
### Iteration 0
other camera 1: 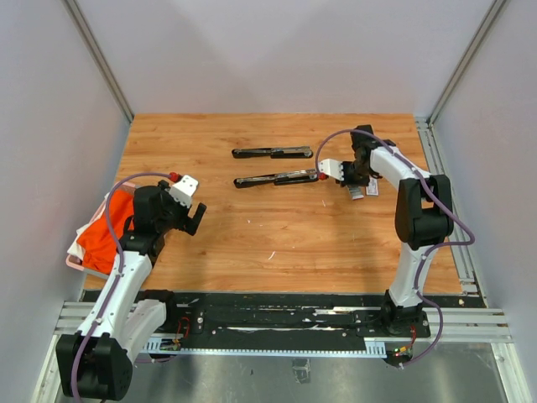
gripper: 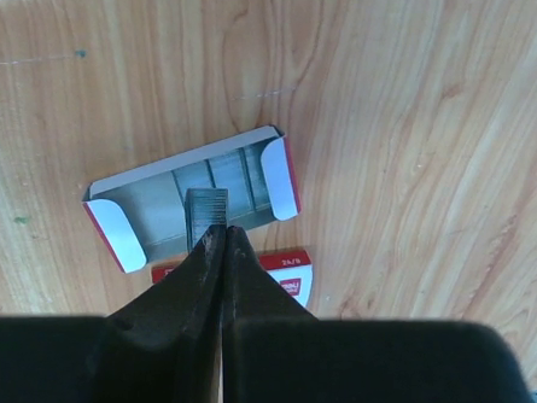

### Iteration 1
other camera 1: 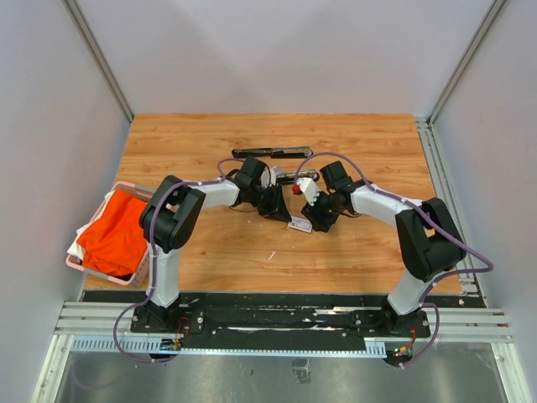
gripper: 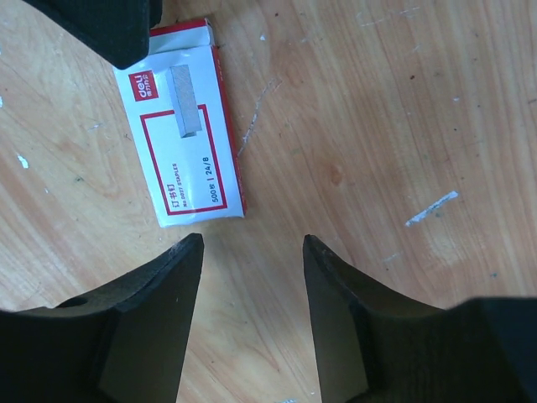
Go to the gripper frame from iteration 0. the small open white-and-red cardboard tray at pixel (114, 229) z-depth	16.3 centimetres
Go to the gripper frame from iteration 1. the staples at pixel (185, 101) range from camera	12.4 centimetres
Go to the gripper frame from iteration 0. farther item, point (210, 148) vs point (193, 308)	Point (210, 148)
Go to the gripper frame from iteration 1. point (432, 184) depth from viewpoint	14.5 centimetres
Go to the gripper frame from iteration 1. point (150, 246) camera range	16.0 centimetres
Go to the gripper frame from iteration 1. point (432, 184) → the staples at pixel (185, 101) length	11.1 centimetres
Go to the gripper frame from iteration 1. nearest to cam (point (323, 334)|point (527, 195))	Point (323, 334)
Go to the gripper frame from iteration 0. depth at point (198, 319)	7.7 centimetres
